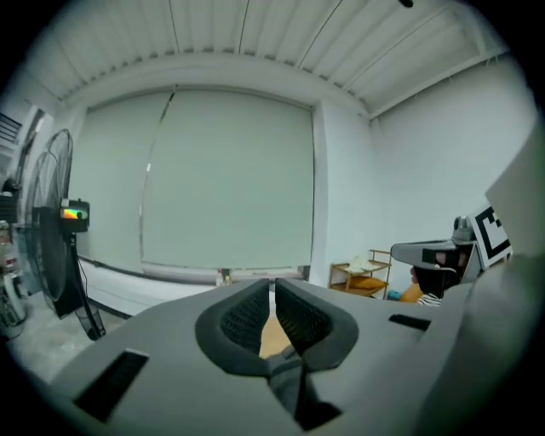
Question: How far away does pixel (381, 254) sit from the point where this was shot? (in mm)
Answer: Somewhere near 1581 mm.

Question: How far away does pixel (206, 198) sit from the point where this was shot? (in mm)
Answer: Somewhere near 1241 mm.

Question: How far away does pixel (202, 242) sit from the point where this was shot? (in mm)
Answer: Somewhere near 1212 mm.

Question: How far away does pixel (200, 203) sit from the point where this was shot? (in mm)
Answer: Somewhere near 1223 mm.

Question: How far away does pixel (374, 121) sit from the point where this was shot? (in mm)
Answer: Somewhere near 1706 mm.

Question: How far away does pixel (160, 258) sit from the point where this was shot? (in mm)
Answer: Somewhere near 1079 mm.

